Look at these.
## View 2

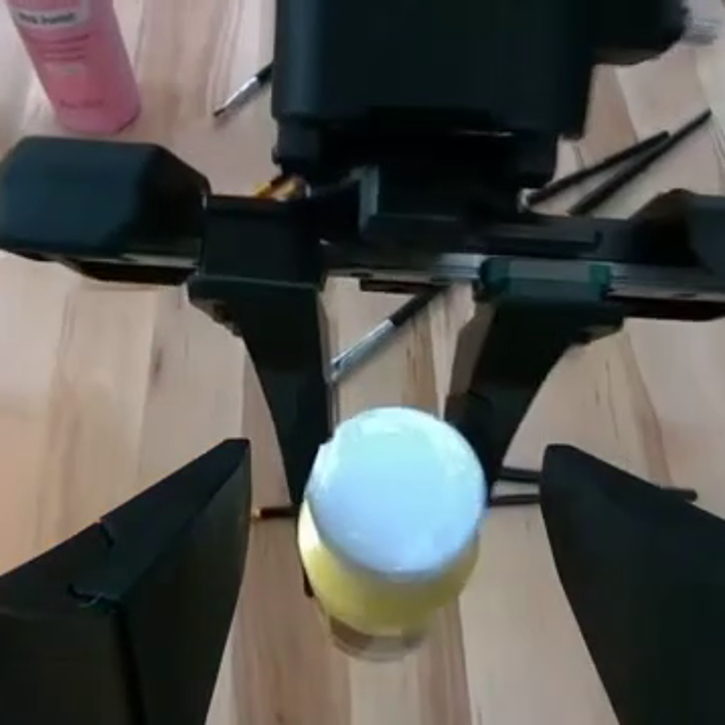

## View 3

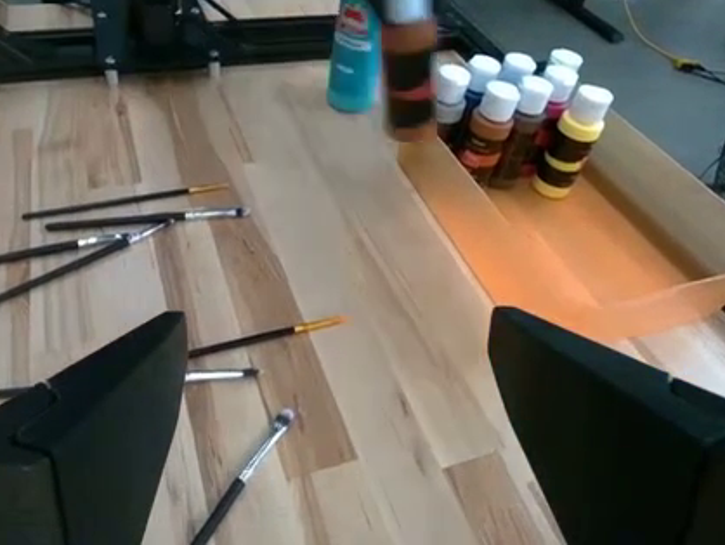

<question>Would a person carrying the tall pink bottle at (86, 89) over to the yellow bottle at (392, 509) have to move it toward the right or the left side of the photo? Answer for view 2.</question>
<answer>right</answer>
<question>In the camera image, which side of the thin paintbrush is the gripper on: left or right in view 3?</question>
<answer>right</answer>
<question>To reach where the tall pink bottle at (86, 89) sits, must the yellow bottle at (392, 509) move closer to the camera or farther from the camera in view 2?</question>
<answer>farther</answer>
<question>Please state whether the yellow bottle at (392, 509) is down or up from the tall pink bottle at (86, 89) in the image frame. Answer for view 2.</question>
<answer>down</answer>
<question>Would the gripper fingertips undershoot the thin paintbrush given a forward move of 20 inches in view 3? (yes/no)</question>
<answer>no</answer>
